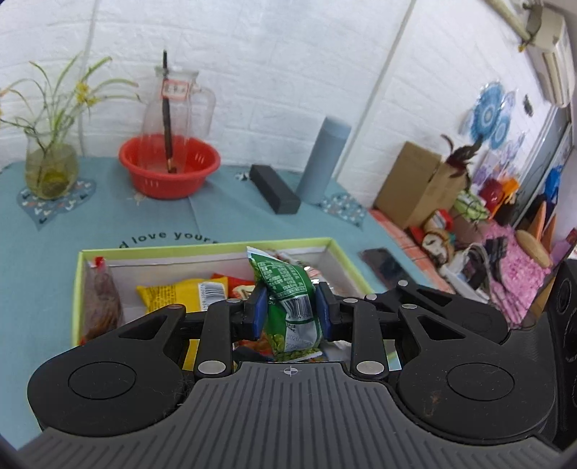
Tell which is farther away: the surface at (69, 285) or the surface at (460, 79). Return JSON. -> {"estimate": "surface at (460, 79)"}
Give the pixel coordinates of a yellow packet. Return JSON. -> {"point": [180, 294]}
Guess how far the surface at (145, 184) is from the lens. [centimeters] Return JSON. -> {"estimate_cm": 38.2}
At what distance from the camera does the dark phone appear, in centimeters? Return JSON. -> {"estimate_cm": 47.2}
The surface at (188, 14) from the black box at (274, 188), distance, in centimeters? Return JSON. -> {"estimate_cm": 38.6}
